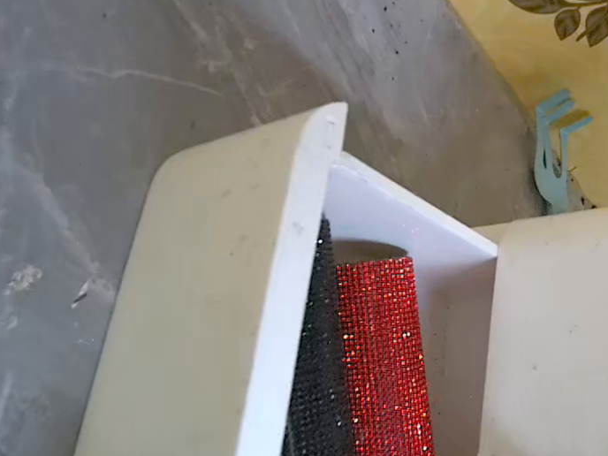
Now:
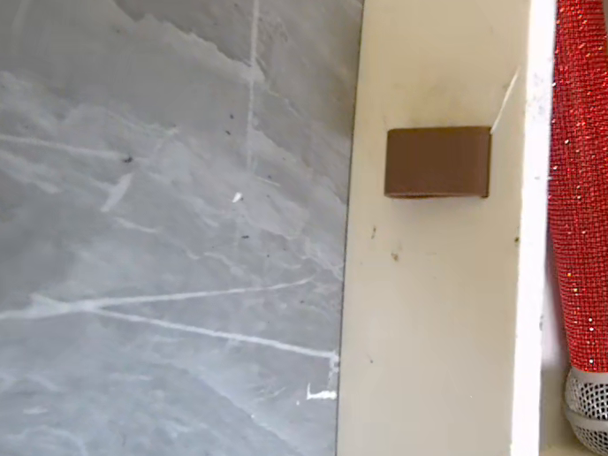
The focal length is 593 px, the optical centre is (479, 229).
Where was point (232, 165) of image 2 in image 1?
out of view
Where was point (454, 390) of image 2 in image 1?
out of view
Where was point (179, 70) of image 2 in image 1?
out of view
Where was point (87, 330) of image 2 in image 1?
out of view
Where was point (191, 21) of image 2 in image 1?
out of view
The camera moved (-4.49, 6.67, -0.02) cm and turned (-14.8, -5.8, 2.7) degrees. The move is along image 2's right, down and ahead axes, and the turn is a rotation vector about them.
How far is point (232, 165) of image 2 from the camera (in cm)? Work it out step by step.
Same point in image 1: out of view, so can't triangulate
Depth by eye ≈ 18.0 cm
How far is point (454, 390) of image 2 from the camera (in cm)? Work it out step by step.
Same point in image 1: out of view, so can't triangulate
Depth by eye ≈ 17.5 cm
